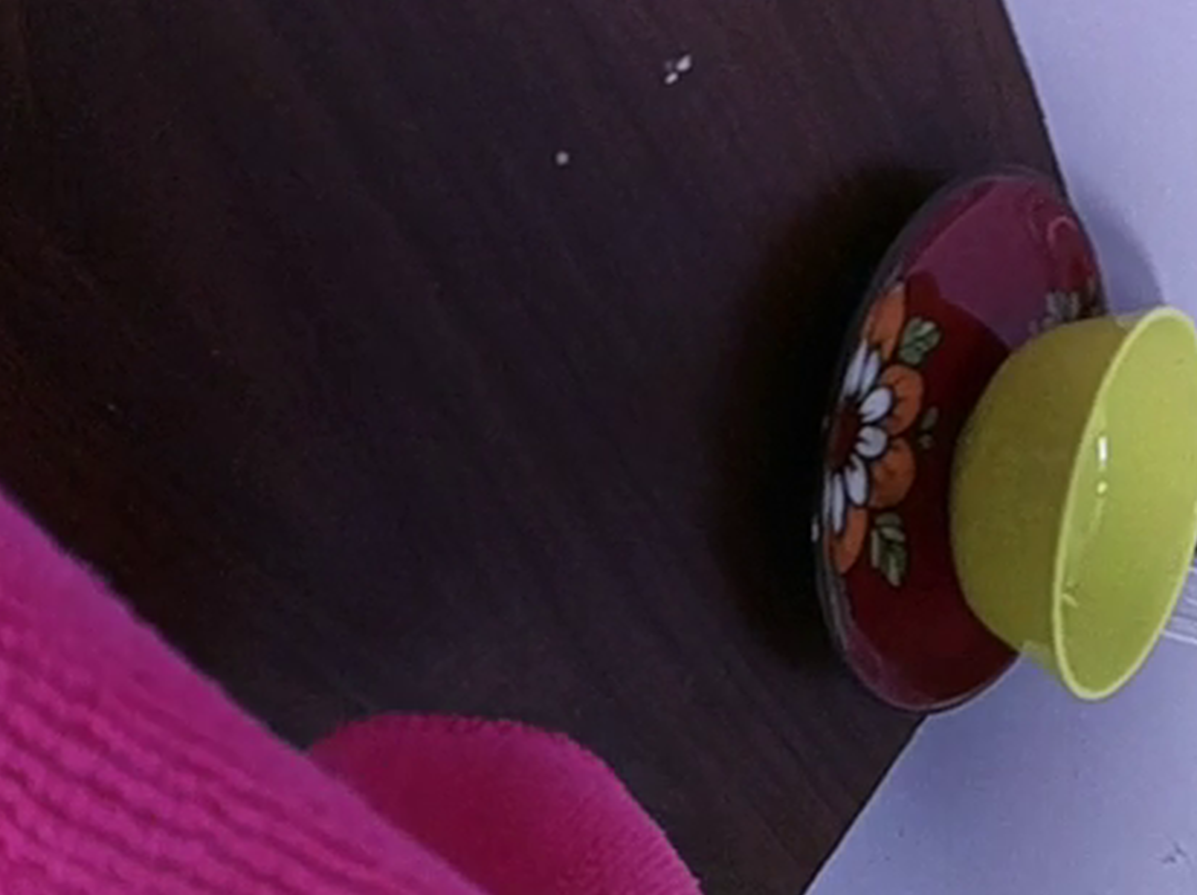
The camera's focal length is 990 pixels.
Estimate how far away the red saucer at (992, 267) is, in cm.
26.5
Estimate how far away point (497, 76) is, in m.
0.17
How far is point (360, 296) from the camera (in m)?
0.16
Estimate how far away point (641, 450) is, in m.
0.21
